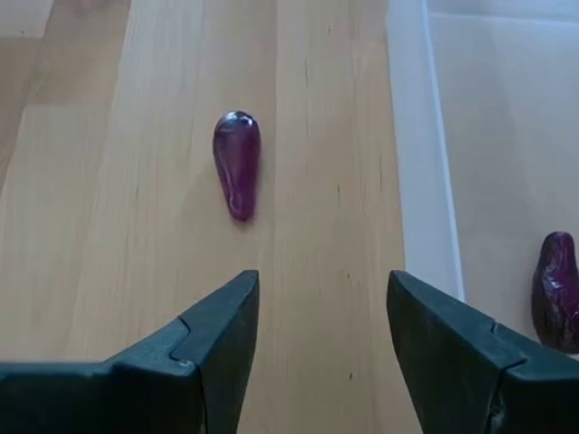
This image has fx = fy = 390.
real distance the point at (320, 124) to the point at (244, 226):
0.07 metres.
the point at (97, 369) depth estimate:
0.04 metres.
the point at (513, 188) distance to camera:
0.22 metres.
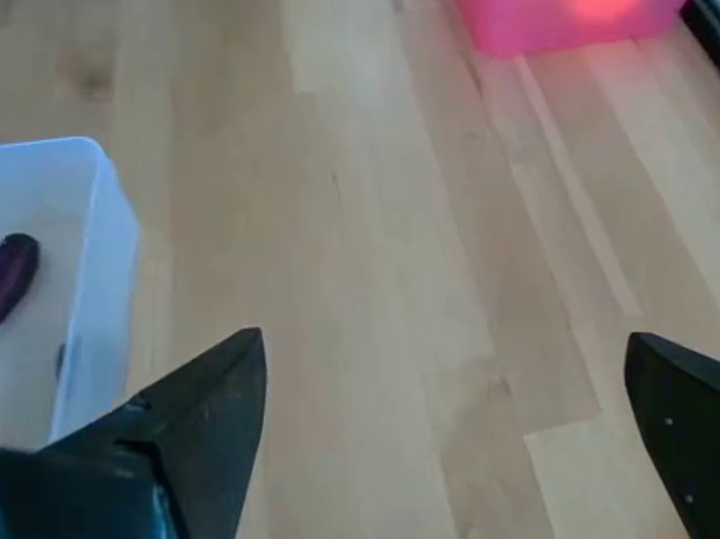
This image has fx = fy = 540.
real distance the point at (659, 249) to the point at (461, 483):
0.20 metres.
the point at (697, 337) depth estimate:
0.31 metres.
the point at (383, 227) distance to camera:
0.36 metres.
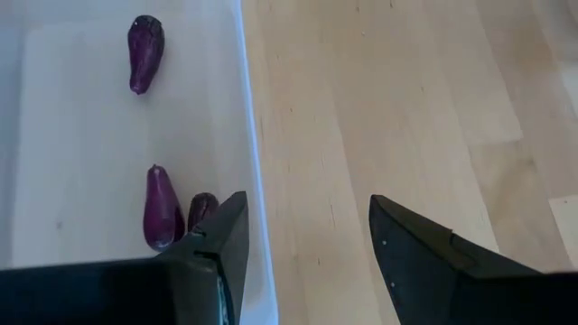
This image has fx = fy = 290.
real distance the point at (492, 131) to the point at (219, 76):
0.22 metres.
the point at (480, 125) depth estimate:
0.23 metres.
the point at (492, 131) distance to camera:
0.23 metres.
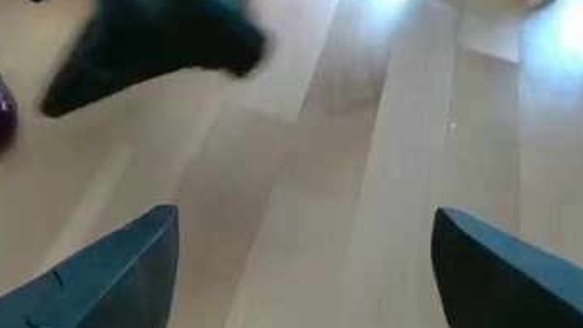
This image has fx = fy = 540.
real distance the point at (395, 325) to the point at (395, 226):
0.06 metres.
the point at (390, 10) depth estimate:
0.42 metres.
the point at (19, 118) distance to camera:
0.30 metres.
